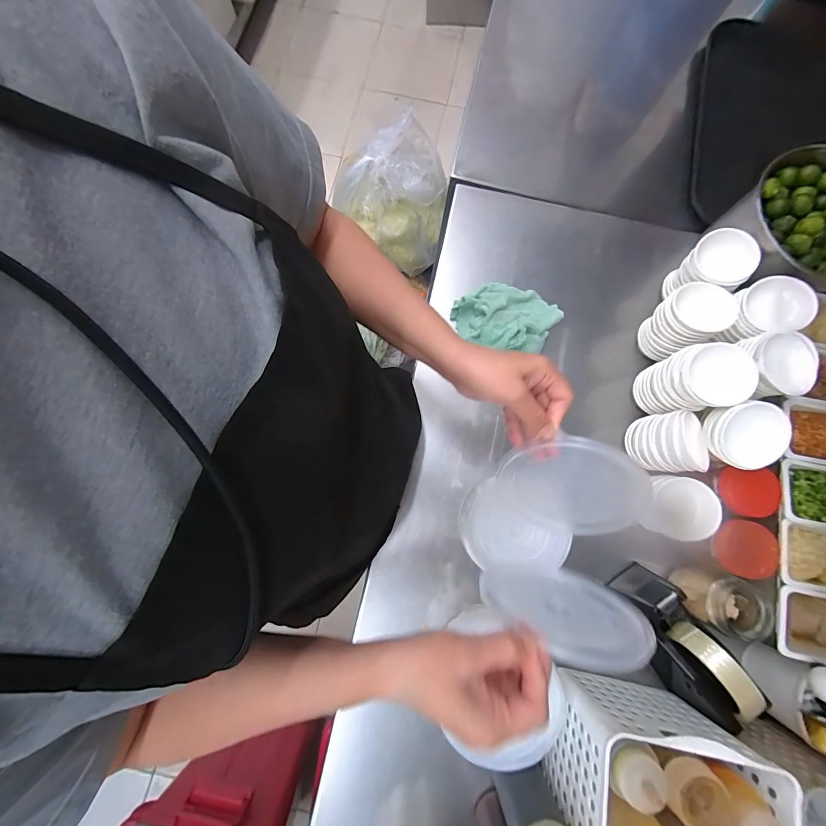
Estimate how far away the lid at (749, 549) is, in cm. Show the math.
Opposite edges: (711, 549), (779, 549)
Actual span: about 8.0 cm
Span in pixels = 779 - 711 = 68 px
Focal length: about 350 px
Depth = focal length * actual span / span in pixels = 350 * 8.0 / 68 = 41.2 cm
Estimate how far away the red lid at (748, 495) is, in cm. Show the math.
Opposite edges: (716, 492), (781, 492)
Actual span: about 7.6 cm
Span in pixels = 781 - 716 = 65 px
Depth = focal length * actual span / span in pixels = 350 * 7.6 / 65 = 40.9 cm
